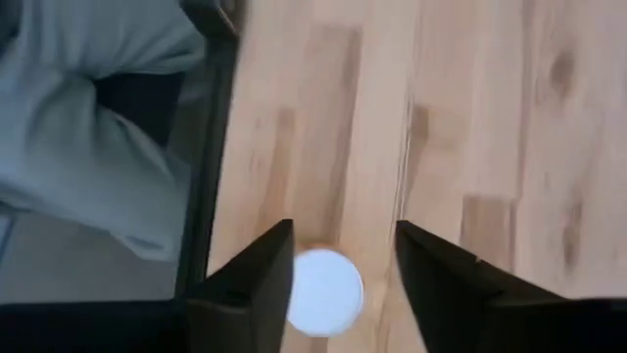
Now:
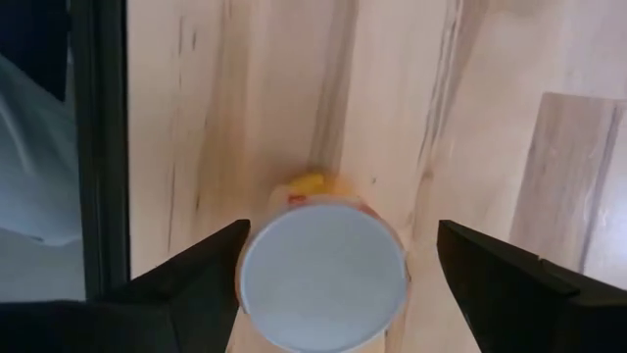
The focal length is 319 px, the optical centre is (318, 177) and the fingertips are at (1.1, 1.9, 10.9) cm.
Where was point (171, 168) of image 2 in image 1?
[237, 236]
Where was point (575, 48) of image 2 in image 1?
[479, 169]
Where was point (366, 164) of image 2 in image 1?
[356, 239]
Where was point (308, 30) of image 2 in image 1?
[322, 160]
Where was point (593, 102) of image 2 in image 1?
[496, 200]
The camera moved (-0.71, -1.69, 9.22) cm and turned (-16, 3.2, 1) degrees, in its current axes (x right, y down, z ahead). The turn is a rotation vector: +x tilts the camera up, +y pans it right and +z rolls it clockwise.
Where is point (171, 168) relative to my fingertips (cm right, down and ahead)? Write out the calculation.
In image 1: (237, 236)
Lens distortion: small
Corrected for the turn = (237, 236) rotated by (16, -3.2, -1) degrees = (219, 148)
Parallax in x = 219 - 171 = 48 px
Pixels from centre = 219 - 318 = -99 px
Depth = (focal length · move right - pixels from centre · move ahead) / parallax = (319 · (-0.71) - (-99) · 9.22) / 48 = (-226.49 - (-912.78)) / 48 = 686.29 / 48 = 14.3 cm
Right of the camera = (x - centre x) · depth / focal length = (171 - 318) · 14.3 / 319 = -6.6 cm
Down from the camera = (y - centre y) · depth / focal length = (168 - 177) · 14.3 / 319 = -0.4 cm
Offset = (right, down, depth) - fingertips = (-6.6, -0.4, 14.3) - (1.1, 1.9, 10.9) = (-7.7, -2.3, 3.4) cm
Is that point where the fingertips would close? no
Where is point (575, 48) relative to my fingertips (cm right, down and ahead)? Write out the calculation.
In image 1: (479, 169)
Lens distortion: small
Corrected for the turn = (479, 169) rotated by (16, -3.2, -1) degrees = (463, 75)
Parallax in x = 463 - 575 = -112 px
Pixels from centre = 463 - 318 = 145 px
Depth = (focal length · move right - pixels from centre · move ahead) / parallax = (319 · (-0.71) - 145 · 9.22) / (-112) = (-226.49 - 1336.9) / (-112) = -1563.39 / (-112) = 14.0 cm
Right of the camera ≈ 11.4 cm
Down from the camera ≈ -5.8 cm
Offset = (right, down, depth) - fingertips = (11.4, -5.8, 14.0) - (1.1, 1.9, 10.9) = (10.3, -7.7, 3.1) cm
Is that point where the fingertips would close? no
